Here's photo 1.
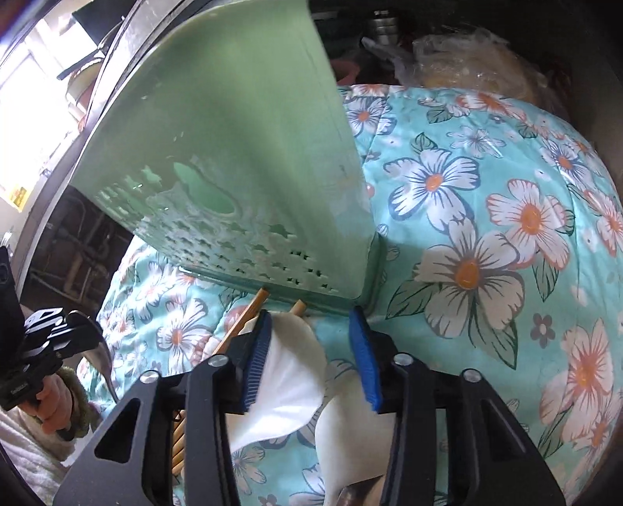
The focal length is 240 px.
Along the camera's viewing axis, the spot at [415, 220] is 13.8 centimeters out.
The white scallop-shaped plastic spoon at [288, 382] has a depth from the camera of 11.5 centimeters.
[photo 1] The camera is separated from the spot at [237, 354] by 8.3 centimeters.
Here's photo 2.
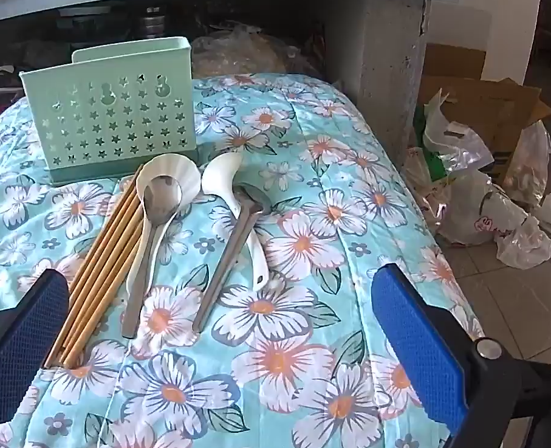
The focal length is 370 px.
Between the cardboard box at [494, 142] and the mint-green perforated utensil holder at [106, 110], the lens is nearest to the mint-green perforated utensil holder.
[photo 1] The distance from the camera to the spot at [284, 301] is 15.1 centimeters.
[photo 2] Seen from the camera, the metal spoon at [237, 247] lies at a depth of 32.3 centimeters.
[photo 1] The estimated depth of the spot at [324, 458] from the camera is 8.3 centimeters.
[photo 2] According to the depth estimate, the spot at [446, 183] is 83.2 centimeters from the camera.
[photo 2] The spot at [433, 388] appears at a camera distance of 7.9 centimeters.
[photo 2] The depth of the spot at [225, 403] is 22.3 centimeters.
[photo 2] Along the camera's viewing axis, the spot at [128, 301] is 28.2 centimeters out.
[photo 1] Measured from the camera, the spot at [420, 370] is 6.9 centimeters away.
